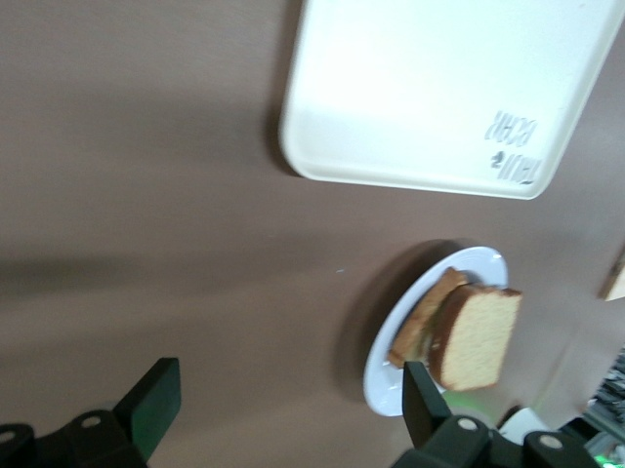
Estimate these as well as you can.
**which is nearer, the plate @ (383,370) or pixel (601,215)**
Depth-wise, of the plate @ (383,370) and pixel (601,215), the nearer is the plate @ (383,370).

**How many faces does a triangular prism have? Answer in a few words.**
Five faces

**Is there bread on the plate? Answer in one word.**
Yes

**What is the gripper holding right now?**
The gripper isn't holding anything.

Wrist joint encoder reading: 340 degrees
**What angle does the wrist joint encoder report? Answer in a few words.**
340 degrees

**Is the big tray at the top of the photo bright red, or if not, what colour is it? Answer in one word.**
White

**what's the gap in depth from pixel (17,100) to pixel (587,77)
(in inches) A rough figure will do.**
Relative to pixel (17,100), pixel (587,77) is further back by 10 inches.

